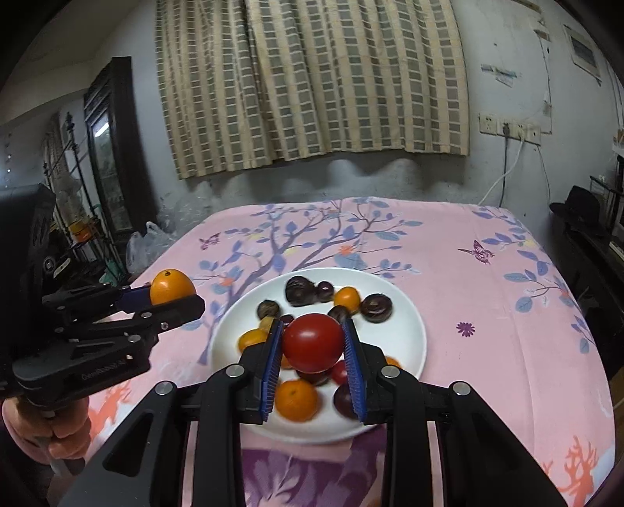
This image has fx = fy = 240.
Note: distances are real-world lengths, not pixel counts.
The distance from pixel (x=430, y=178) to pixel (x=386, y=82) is 44.0 centimetres.
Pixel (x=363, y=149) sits 83.3 centimetres from the camera.
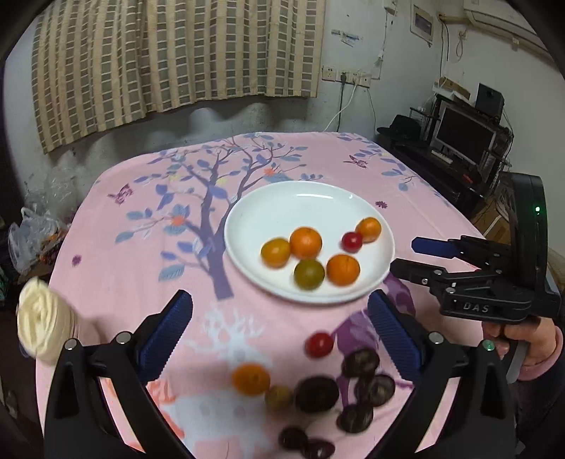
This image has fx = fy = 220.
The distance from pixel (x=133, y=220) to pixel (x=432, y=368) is 44.6 centimetres.
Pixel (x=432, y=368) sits 4.8 centimetres from the camera.
